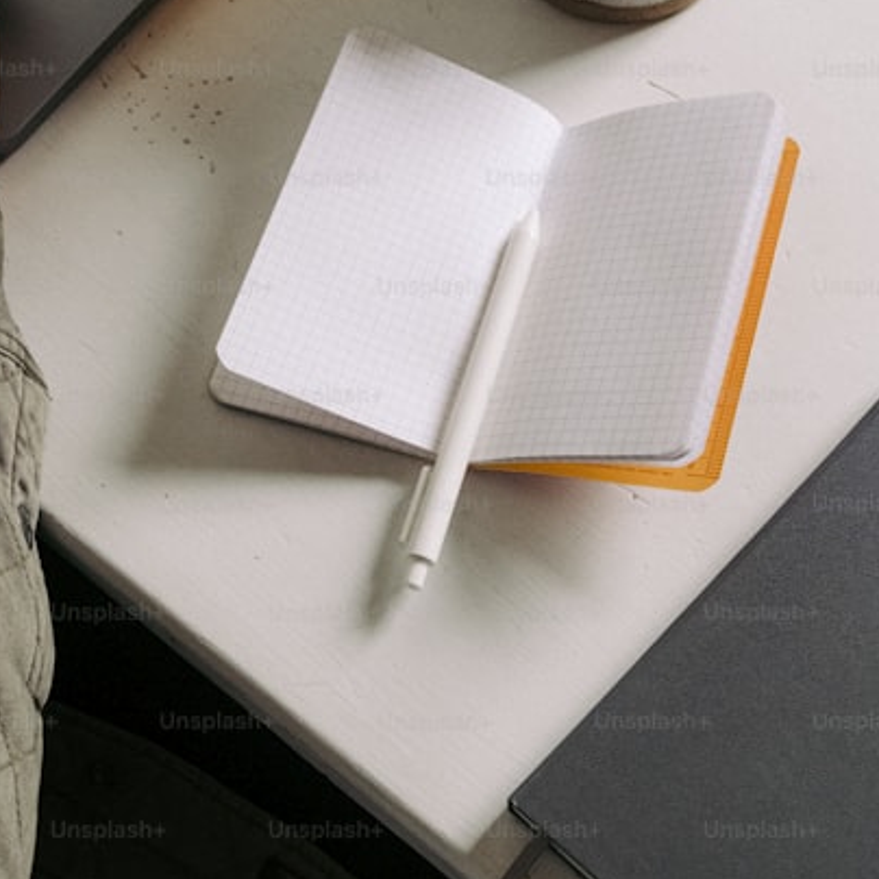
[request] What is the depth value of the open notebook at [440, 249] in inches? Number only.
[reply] 26.7
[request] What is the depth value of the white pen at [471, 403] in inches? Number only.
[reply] 25.5
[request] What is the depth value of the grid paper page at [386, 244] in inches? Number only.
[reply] 26.5
